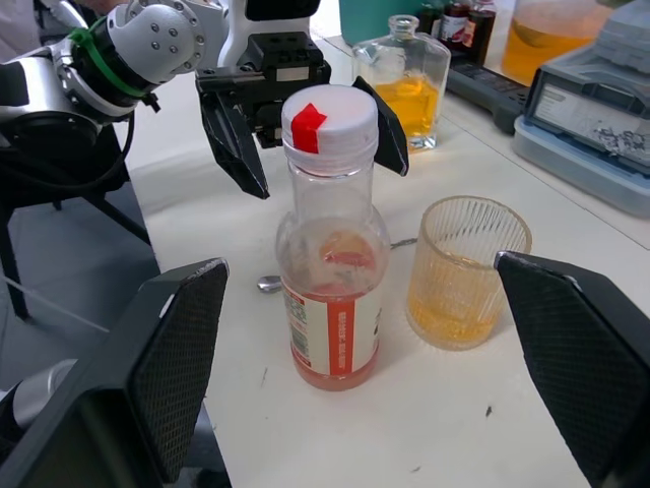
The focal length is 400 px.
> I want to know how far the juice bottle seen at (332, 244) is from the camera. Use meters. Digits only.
0.183
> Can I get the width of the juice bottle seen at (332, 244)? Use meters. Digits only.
0.055
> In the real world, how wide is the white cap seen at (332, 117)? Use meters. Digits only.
0.037
